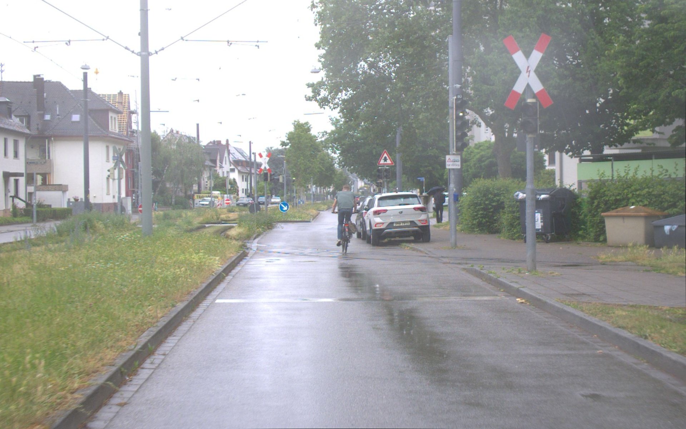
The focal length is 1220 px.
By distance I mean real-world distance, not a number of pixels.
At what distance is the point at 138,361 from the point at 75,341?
777mm

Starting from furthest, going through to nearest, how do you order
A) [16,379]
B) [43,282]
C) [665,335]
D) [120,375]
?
[43,282] > [665,335] > [120,375] > [16,379]

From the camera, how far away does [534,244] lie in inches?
1273

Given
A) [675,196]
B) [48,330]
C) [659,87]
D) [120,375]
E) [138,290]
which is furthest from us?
[659,87]

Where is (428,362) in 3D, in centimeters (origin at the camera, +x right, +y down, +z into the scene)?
(79, 137, 1103)

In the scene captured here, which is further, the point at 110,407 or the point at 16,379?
the point at 110,407

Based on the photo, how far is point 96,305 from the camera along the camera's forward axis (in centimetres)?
1301

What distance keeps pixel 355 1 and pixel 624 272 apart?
39714mm

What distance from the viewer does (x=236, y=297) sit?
58.9 feet

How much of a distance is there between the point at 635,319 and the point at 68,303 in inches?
245

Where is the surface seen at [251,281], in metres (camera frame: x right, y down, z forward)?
(-1.54, 1.21, 21.06)

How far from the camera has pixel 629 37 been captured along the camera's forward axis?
34951 millimetres

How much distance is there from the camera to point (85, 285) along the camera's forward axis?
577 inches

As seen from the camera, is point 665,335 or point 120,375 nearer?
point 120,375

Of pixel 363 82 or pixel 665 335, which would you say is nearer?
pixel 665 335

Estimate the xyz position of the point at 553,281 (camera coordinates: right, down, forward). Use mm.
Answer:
(3264, 1090, 18786)

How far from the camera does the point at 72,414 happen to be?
7.80m

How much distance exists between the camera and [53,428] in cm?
724

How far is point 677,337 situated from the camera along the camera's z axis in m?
11.6

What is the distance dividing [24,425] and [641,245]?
23.2 metres

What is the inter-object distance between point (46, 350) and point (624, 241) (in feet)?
70.6

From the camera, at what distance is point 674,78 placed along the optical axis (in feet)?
99.7

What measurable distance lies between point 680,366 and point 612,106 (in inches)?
1061
